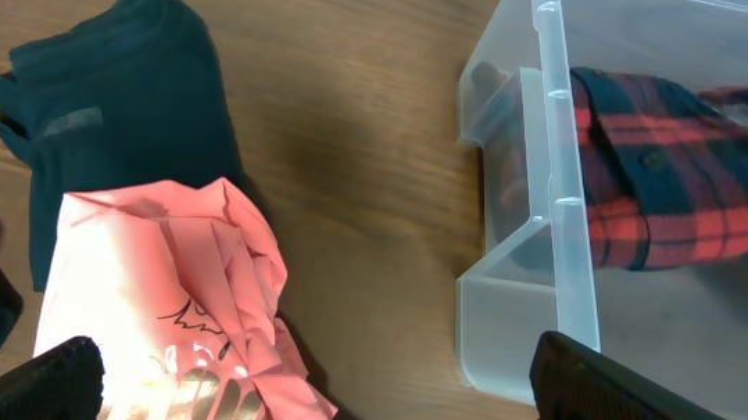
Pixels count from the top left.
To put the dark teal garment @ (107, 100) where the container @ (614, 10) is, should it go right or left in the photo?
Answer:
Right
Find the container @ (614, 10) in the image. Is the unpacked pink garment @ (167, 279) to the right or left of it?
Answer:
Left
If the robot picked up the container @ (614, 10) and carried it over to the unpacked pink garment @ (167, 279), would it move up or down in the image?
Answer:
Down
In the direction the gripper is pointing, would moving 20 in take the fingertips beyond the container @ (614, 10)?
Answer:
Yes
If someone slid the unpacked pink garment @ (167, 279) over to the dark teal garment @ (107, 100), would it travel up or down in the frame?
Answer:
Up
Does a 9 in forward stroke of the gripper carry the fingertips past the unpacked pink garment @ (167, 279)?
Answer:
Yes
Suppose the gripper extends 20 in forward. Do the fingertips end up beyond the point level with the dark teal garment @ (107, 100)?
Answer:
Yes
